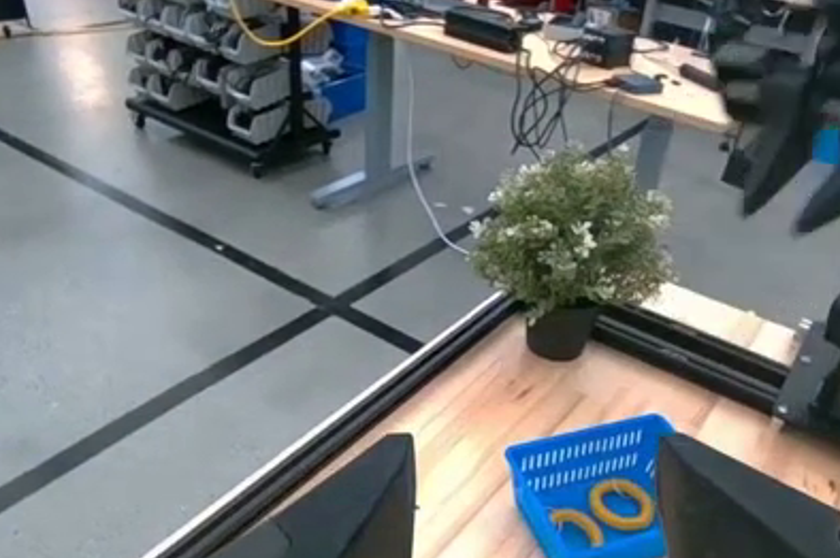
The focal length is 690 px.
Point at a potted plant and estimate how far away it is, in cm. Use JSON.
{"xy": [576, 248], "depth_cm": 62.1}
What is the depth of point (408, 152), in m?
3.068
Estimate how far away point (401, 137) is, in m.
2.997
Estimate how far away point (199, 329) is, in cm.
211.3
